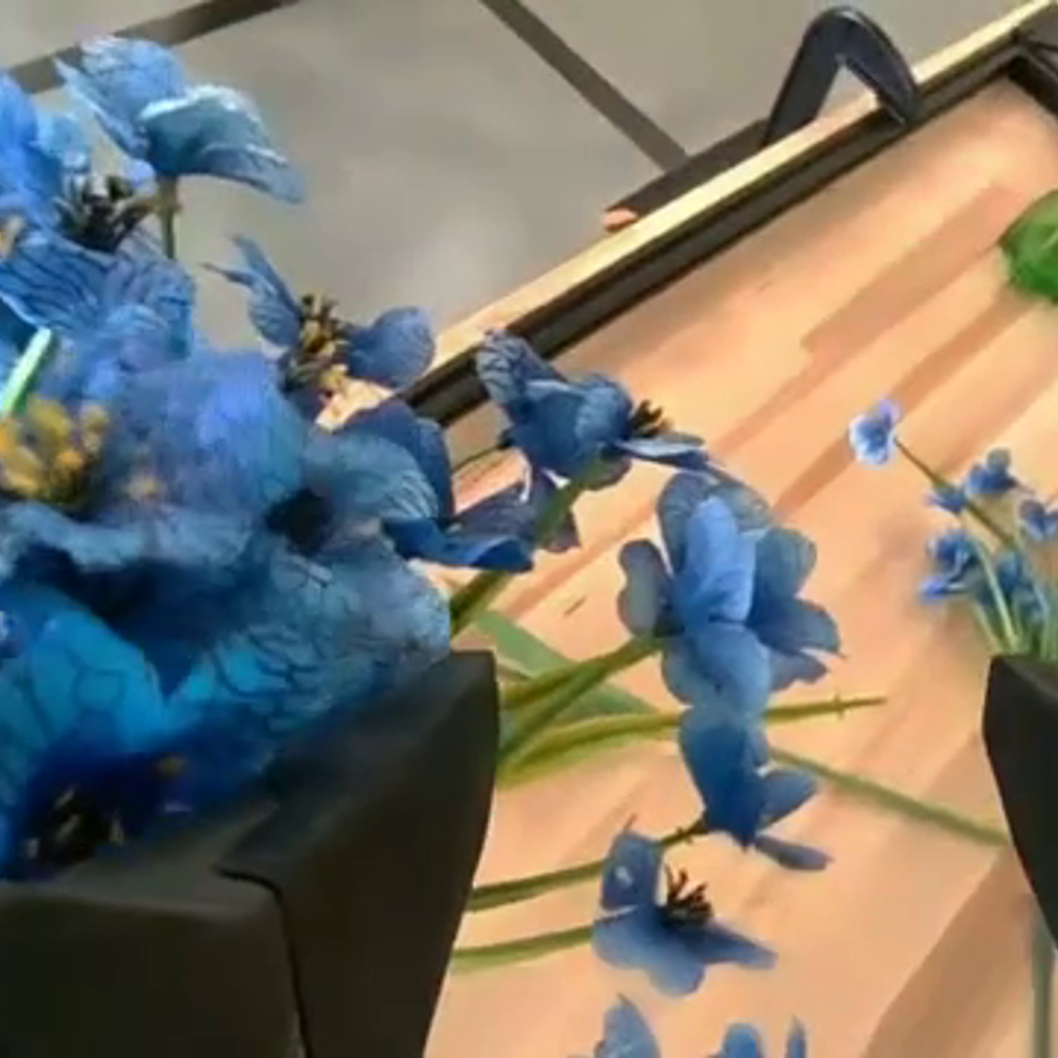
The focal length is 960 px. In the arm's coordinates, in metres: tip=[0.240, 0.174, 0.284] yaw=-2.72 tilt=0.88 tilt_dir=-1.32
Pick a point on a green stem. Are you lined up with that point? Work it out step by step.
Green stem: pixel (506, 953)
Spot straight below the gripper: (547, 962)
Offset right in the picture ≈ -0.015 m
Offset up in the picture ≈ 0.002 m
Picture right, in the arm's axes = (cos(yaw), sin(yaw)) = (cos(-2.72), sin(-2.72)) = (-0.912, -0.409)
Picture up, in the arm's axes = (-sin(yaw), cos(yaw)) = (0.409, -0.912)
Move = offset right * picture right + offset up * picture up = -0.015 * (-0.912, -0.409) + 0.002 * (0.409, -0.912) = (0.014, 0.004) m
New position = tip + move = (0.240, 0.174) + (0.014, 0.004) = (0.254, 0.178) m
Distance to move = sqrt(0.014^2 + 0.004^2) = 0.015 m
Lined up (within 0.02 m)? 0.015 < 0.02, so yes
